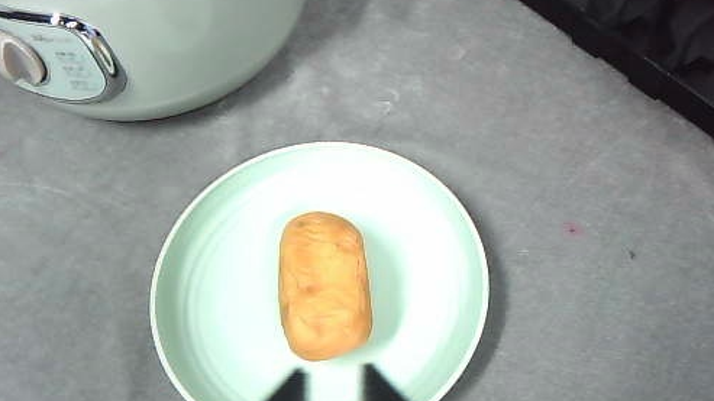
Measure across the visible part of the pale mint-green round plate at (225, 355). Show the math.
Actual span ≈ 19.6 cm
Edges: (160, 257), (481, 331)
Span in the image = √((481 − 160)² + (331 − 257)²) = 329 px
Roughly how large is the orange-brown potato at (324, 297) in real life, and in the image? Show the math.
Actual span ≈ 8.4 cm
Edges: (316, 211), (330, 357)
Span in the image = √((330 − 316)² + (357 − 211)²) = 147 px
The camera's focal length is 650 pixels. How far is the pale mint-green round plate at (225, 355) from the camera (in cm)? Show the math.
Depth = focal length × actual span ÷ span in the image = 650 × 19.6 ÷ 329 = 38.7 cm
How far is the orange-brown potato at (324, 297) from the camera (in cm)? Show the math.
Depth = focal length × actual span ÷ span in the image = 650 × 8.4 ÷ 147 = 37.1 cm
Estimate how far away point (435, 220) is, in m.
0.41
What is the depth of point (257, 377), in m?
0.38
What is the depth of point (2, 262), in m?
0.45
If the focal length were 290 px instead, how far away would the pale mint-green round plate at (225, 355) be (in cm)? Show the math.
Depth = focal length × actual span ÷ span in the image = 290 × 19.6 ÷ 329 = 17.3 cm
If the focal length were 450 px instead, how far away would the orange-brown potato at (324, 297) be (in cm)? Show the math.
Depth = focal length × actual span ÷ span in the image = 450 × 8.4 ÷ 147 = 25.7 cm
